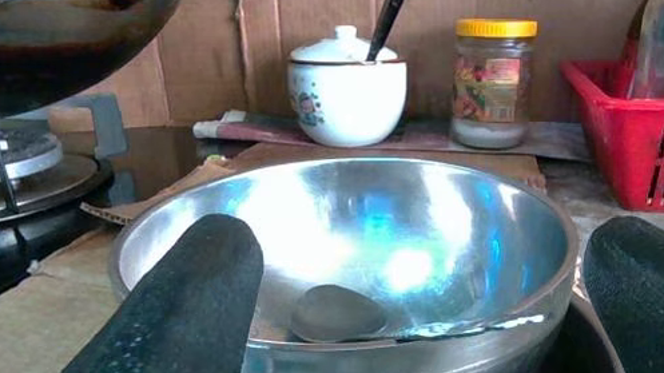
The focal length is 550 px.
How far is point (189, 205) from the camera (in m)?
0.20
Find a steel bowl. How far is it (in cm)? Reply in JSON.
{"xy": [445, 242], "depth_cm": 22.1}
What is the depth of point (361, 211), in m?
0.23
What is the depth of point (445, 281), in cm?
21.5
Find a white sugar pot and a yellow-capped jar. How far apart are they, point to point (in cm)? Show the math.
White sugar pot: at (346, 99), depth ≈ 49.6 cm
Yellow-capped jar: at (492, 46), depth ≈ 48.1 cm
Difference in the image plane ≈ 13.7 cm
Depth difference = 49.6 − 48.1 = 1.5 cm
Distance = √(difference in the image plane² + depth difference²) = √(13.7² + 1.5²) = 13.8 cm
